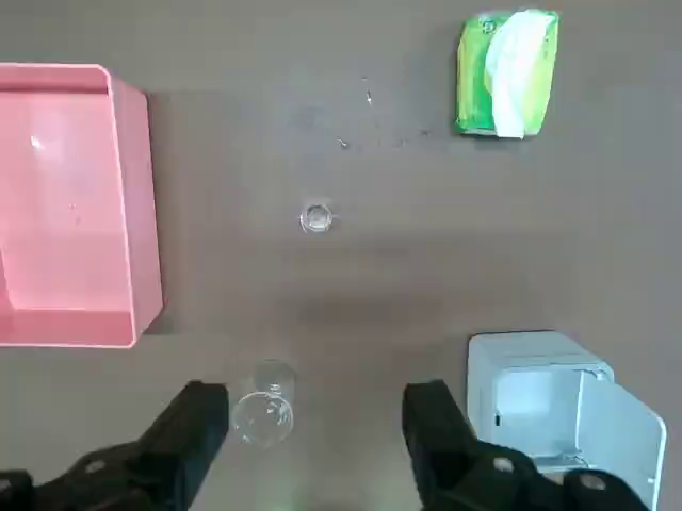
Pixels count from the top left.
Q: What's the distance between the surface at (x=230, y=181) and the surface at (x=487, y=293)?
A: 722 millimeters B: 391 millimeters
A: B
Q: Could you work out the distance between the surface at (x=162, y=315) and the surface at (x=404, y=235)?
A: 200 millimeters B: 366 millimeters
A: B
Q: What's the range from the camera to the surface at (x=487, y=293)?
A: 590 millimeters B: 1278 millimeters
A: A
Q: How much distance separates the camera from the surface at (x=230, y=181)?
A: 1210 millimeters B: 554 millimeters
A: B
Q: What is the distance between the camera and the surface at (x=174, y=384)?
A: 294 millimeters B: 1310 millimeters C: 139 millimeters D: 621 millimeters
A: D
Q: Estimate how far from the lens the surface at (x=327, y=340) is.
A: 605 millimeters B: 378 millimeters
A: A
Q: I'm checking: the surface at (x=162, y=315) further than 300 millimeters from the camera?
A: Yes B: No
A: A
